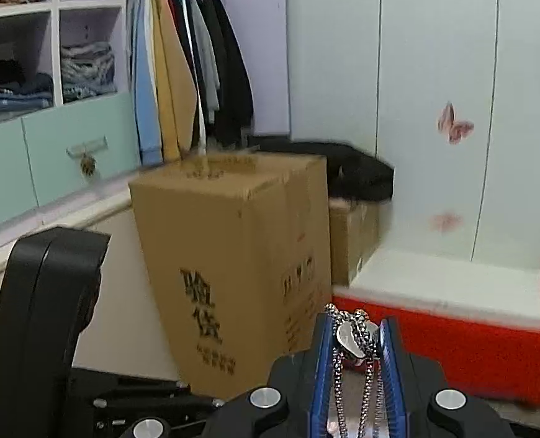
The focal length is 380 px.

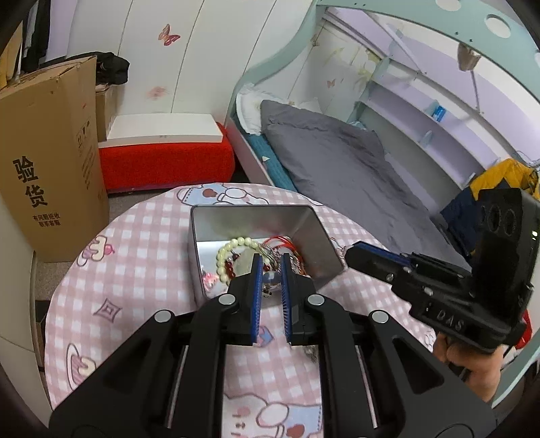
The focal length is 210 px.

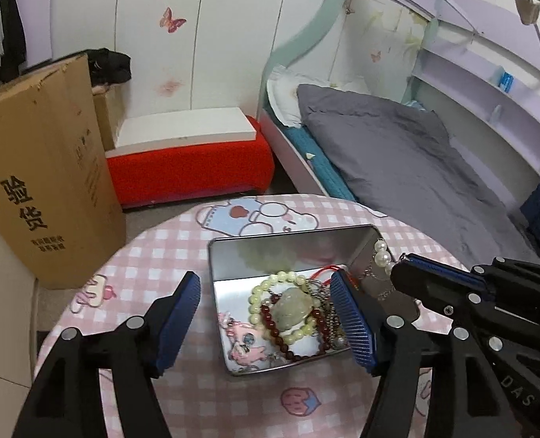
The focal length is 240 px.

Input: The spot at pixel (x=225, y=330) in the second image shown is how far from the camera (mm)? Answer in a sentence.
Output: The range from the camera to the spot at pixel (x=225, y=330) in the second image shown is 66 mm.
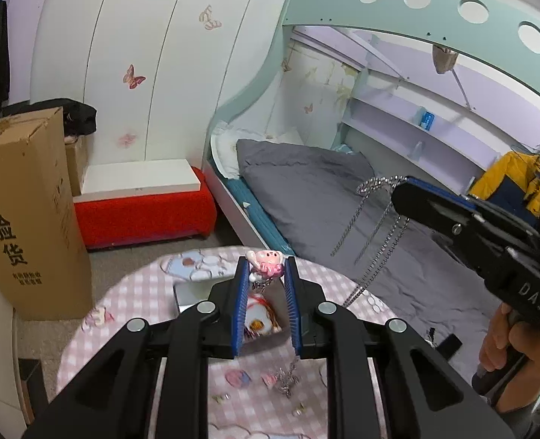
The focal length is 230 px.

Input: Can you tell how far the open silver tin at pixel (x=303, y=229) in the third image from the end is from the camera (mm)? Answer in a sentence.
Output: The distance from the camera to the open silver tin at pixel (x=303, y=229) in the third image from the end comes out to 261 mm.
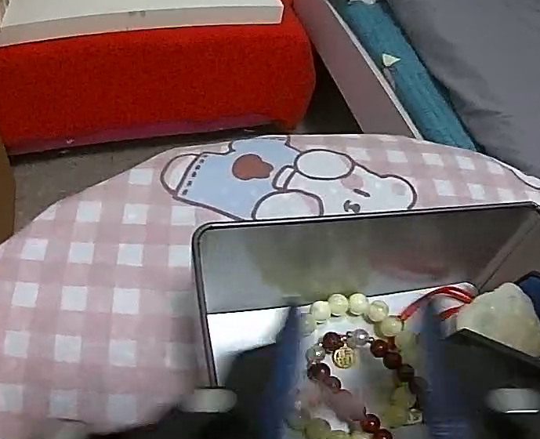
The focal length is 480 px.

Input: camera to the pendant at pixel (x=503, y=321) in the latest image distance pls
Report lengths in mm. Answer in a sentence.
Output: The camera sees the pendant at pixel (x=503, y=321) in the latest image at a depth of 140 mm.
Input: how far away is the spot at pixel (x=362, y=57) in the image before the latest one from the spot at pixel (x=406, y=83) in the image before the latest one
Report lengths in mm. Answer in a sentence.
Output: The 3D distance between the spot at pixel (x=406, y=83) in the image before the latest one and the spot at pixel (x=362, y=57) in the image before the latest one comes to 413 mm.
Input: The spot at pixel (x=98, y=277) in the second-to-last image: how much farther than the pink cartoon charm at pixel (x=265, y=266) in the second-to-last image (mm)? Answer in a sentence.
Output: Along the optical axis, the spot at pixel (x=98, y=277) in the second-to-last image is offset behind the pink cartoon charm at pixel (x=265, y=266) in the second-to-last image by 790 mm.
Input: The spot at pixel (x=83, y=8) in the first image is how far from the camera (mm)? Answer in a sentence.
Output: From the lens, the spot at pixel (x=83, y=8) in the first image is about 886 mm away.
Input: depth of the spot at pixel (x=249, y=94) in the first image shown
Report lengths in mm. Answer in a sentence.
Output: The camera is separated from the spot at pixel (x=249, y=94) in the first image shown by 1349 mm.
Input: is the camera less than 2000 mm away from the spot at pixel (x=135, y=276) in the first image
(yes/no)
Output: yes
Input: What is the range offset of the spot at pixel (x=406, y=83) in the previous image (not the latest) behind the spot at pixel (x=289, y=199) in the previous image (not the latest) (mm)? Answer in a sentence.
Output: Seen from the camera, the spot at pixel (x=406, y=83) in the previous image (not the latest) lies further off than the spot at pixel (x=289, y=199) in the previous image (not the latest) by about 255 mm.
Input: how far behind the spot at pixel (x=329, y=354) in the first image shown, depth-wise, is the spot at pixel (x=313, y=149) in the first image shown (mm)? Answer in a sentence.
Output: The depth of the spot at pixel (x=313, y=149) in the first image shown minus the depth of the spot at pixel (x=329, y=354) in the first image shown comes out to 1164 mm.
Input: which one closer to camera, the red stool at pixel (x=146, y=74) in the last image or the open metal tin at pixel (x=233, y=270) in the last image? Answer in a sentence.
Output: From the camera's viewpoint, the closer of the red stool at pixel (x=146, y=74) in the last image and the open metal tin at pixel (x=233, y=270) in the last image is the open metal tin.
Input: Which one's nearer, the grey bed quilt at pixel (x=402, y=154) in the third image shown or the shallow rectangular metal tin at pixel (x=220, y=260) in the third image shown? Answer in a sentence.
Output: Out of the grey bed quilt at pixel (x=402, y=154) in the third image shown and the shallow rectangular metal tin at pixel (x=220, y=260) in the third image shown, closest to the camera is the shallow rectangular metal tin.
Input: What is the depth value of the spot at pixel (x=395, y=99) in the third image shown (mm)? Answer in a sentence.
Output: From the look of it, the spot at pixel (x=395, y=99) in the third image shown is 1483 mm from the camera.
